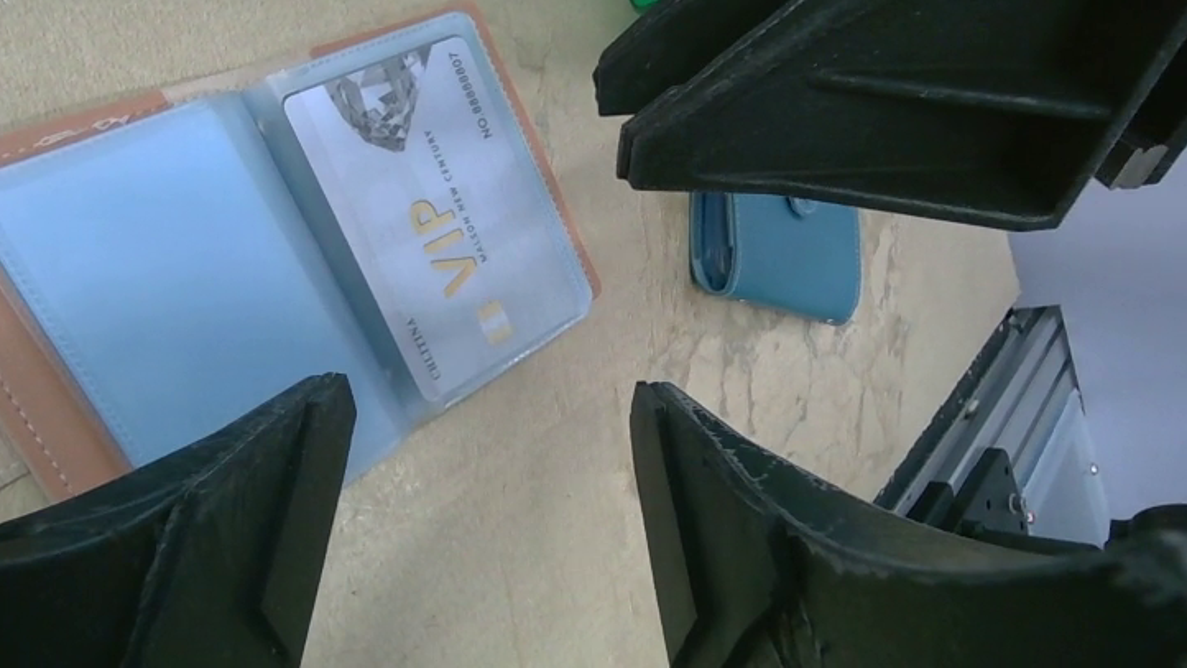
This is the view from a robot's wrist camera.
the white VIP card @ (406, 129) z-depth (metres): 0.19
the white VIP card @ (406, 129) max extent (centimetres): 9
